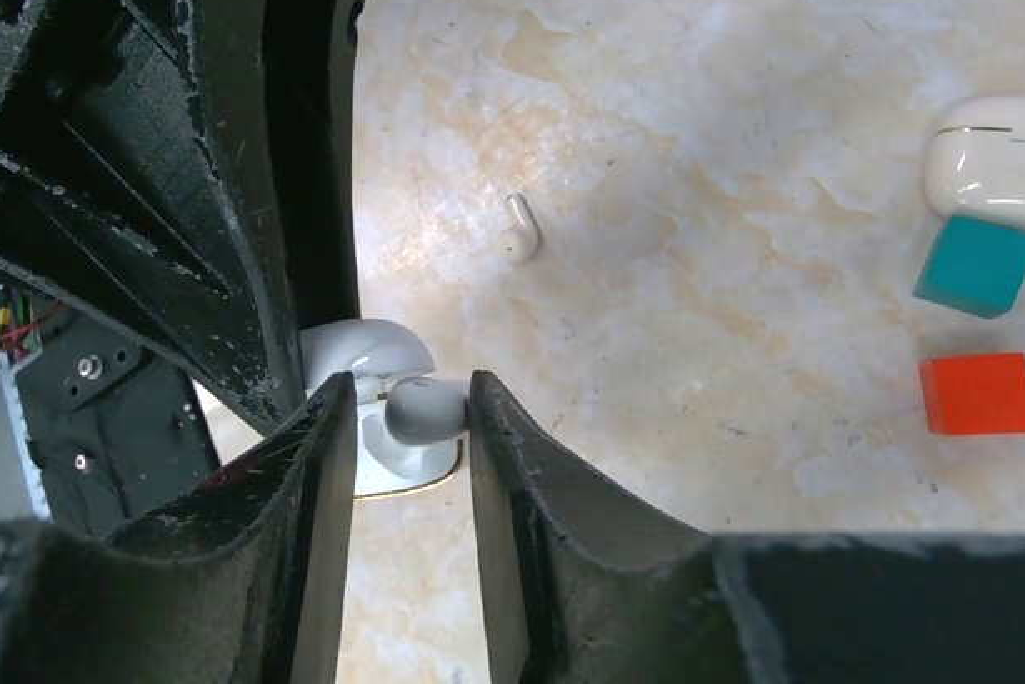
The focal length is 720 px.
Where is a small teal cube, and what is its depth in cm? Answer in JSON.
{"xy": [984, 251], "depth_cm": 23.1}
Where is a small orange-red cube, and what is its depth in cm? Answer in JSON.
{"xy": [979, 396], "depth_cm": 22.6}
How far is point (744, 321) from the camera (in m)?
0.281
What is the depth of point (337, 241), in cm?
15.7
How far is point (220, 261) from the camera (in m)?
0.133
